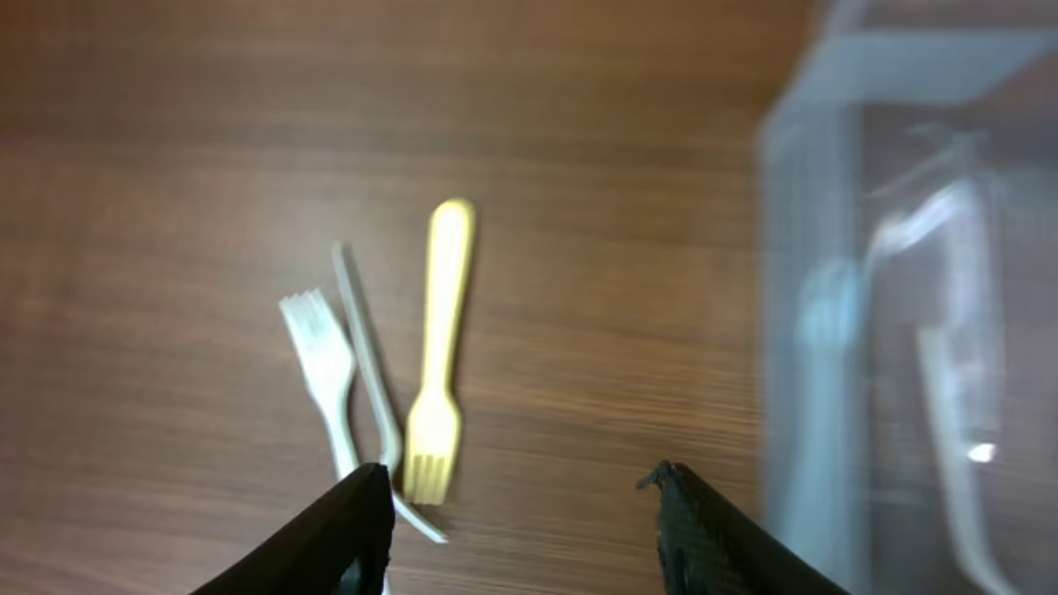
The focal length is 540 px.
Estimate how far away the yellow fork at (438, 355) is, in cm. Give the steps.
Actual span ≈ 16.5 cm
Endpoints: (428, 502), (449, 200)
Span in pixels = √((449 − 428)² + (502 − 200)²) = 303 px
Distance from the camera = focal length × actual span ÷ span in pixels = 540 × 16.5 ÷ 303 = 29.4 cm
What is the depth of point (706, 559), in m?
0.07
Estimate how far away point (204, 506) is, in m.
0.29
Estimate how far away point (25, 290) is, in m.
0.32
